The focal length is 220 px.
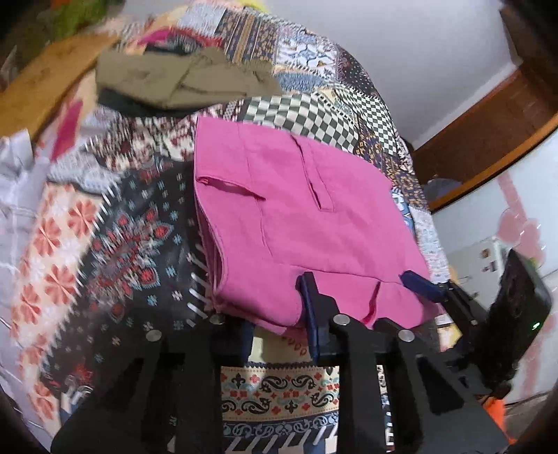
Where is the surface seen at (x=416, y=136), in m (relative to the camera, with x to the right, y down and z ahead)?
(1.540, -1.004, 1.914)

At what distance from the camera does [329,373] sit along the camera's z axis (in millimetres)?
106

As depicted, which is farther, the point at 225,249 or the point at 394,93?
the point at 394,93

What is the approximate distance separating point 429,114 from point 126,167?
8.038ft

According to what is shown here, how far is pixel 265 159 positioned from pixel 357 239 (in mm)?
98

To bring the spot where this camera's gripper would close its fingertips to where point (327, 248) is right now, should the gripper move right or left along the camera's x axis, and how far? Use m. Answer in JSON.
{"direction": "right", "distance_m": 0.033}

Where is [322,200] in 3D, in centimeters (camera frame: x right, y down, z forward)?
(3.4, -1.9, 16.7)

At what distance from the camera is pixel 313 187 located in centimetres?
17.2

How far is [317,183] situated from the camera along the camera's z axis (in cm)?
17.7

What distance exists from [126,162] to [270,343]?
0.887 feet

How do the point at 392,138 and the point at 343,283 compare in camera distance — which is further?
the point at 392,138

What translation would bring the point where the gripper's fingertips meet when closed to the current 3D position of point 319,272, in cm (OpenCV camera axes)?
(2.5, -0.5, 0.1)

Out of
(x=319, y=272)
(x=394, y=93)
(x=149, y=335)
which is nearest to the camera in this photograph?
(x=149, y=335)

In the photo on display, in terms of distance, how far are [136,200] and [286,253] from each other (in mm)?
150

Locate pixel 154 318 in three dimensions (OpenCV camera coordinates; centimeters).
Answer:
(-7.1, 5.3, 9.8)

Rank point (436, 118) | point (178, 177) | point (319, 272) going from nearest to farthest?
1. point (319, 272)
2. point (178, 177)
3. point (436, 118)

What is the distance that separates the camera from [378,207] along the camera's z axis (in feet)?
0.693

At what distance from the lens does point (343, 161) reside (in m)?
0.221

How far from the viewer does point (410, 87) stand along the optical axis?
52.56 inches

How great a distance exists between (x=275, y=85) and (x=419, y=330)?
42.3 cm

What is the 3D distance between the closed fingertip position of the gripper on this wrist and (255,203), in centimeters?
5.2

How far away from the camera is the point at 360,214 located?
17.8 centimetres

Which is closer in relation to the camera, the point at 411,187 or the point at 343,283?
the point at 343,283

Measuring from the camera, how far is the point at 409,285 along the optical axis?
0.184m

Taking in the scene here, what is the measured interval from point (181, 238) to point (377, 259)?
15.3 centimetres

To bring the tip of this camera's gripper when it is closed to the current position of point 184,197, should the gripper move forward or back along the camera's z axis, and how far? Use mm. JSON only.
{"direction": "forward", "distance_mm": 27}

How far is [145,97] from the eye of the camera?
23.3cm
